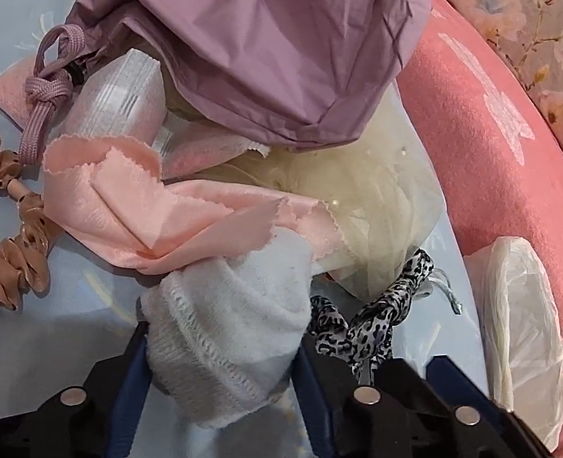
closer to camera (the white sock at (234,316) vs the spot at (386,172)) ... the white sock at (234,316)
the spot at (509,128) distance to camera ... 422 mm
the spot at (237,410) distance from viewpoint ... 98 mm
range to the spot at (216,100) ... 120 mm
